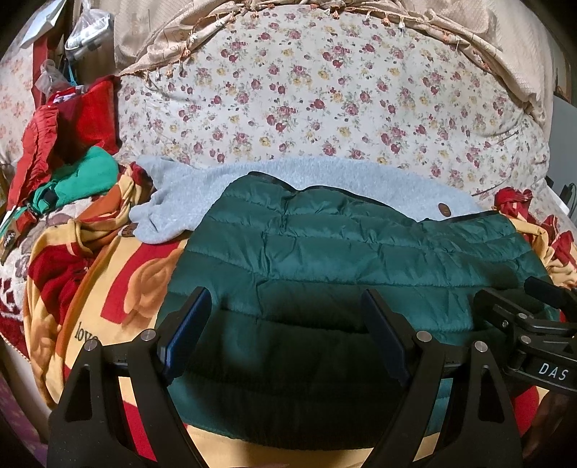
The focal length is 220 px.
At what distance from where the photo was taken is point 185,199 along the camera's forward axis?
0.405 m

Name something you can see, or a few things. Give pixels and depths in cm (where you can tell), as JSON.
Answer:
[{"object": "fleece", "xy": [202, 191]}, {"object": "jacket", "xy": [343, 252], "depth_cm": 16.9}]

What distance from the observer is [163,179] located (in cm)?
42.4

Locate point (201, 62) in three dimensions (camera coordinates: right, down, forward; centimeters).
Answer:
(-22.4, -46.2, 42.4)

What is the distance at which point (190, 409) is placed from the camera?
0.099m

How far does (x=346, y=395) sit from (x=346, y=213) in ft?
0.542

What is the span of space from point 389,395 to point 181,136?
0.607 metres

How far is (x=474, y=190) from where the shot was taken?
1.327ft

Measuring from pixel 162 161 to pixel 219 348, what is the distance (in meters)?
0.442

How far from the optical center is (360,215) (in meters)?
0.215

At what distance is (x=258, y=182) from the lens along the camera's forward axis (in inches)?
10.00

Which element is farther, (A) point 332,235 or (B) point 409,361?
(A) point 332,235

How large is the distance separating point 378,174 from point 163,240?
1.346 feet

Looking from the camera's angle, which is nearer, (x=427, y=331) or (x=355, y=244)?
(x=427, y=331)

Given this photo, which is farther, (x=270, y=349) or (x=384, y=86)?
(x=384, y=86)

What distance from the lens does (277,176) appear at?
0.430 metres

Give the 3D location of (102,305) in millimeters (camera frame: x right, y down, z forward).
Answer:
(-252, 95, 217)

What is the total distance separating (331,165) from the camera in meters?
0.416
